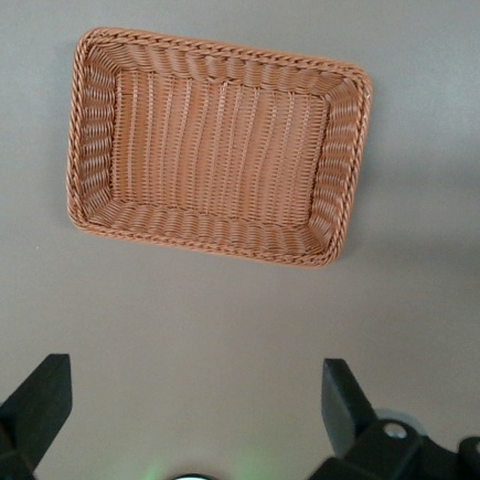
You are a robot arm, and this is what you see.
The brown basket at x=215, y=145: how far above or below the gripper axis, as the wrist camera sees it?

Up by 0.12 m

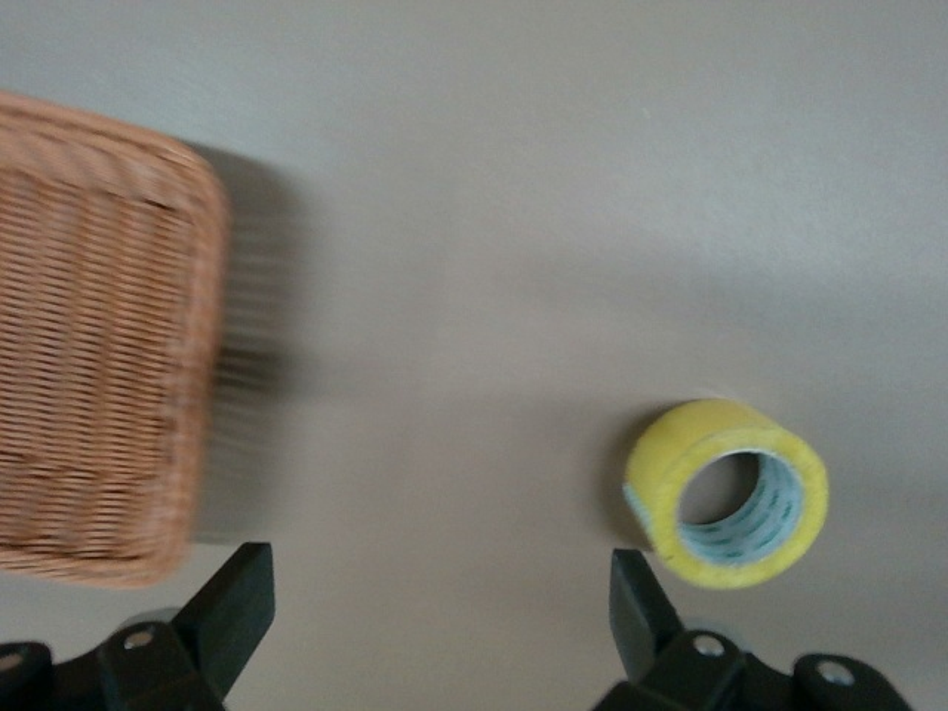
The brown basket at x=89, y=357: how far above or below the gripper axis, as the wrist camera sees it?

Up by 0.05 m

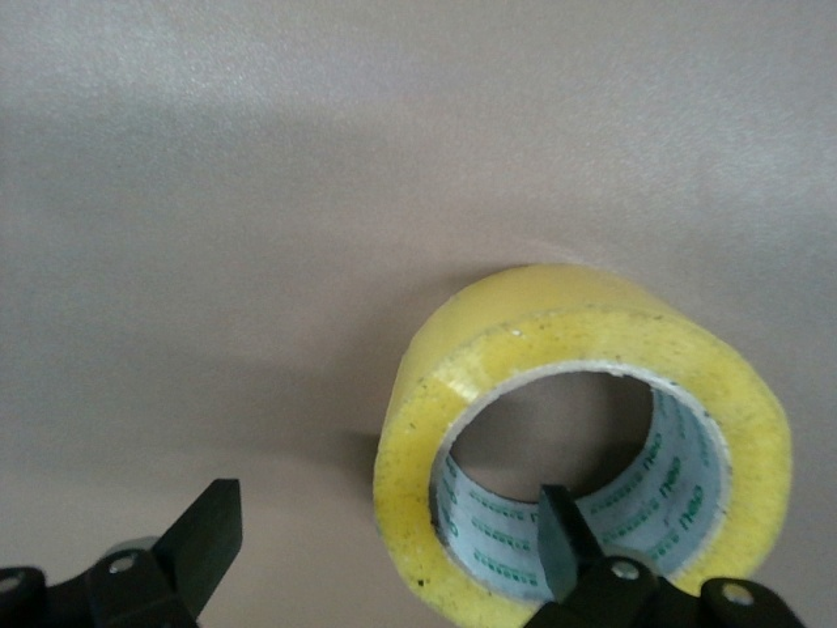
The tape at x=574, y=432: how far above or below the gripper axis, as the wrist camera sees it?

Up by 0.02 m

